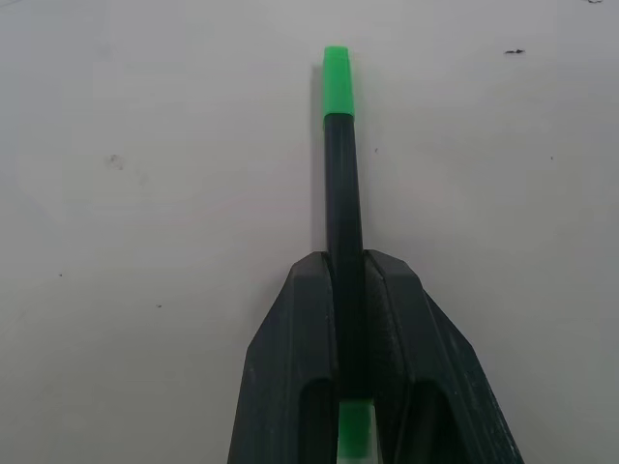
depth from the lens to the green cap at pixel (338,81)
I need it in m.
roughly 0.117 meters
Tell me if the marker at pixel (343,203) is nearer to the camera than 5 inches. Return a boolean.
true
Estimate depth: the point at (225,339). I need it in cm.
roughly 9.7 centimeters
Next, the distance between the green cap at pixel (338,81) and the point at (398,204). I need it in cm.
roughly 4.2 centimeters
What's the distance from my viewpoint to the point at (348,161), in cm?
roughly 10.6 centimeters
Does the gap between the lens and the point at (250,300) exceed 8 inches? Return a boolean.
false
